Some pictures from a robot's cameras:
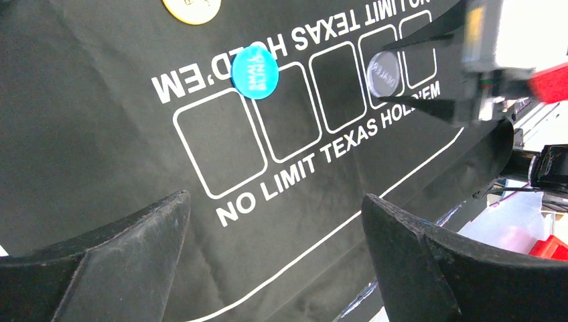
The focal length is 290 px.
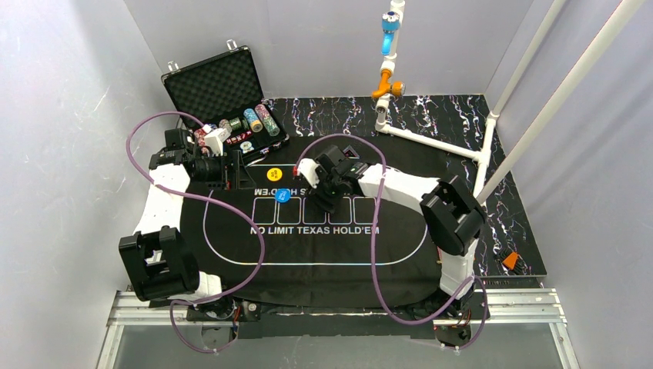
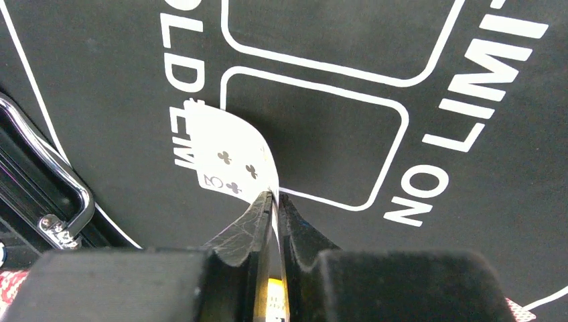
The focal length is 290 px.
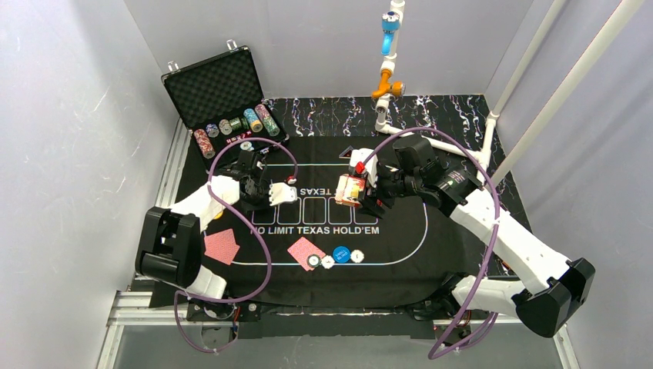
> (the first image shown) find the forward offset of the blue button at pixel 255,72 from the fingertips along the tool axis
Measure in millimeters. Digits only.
165
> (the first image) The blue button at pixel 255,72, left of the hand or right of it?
left
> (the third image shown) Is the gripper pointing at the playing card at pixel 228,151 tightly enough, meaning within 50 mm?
Yep
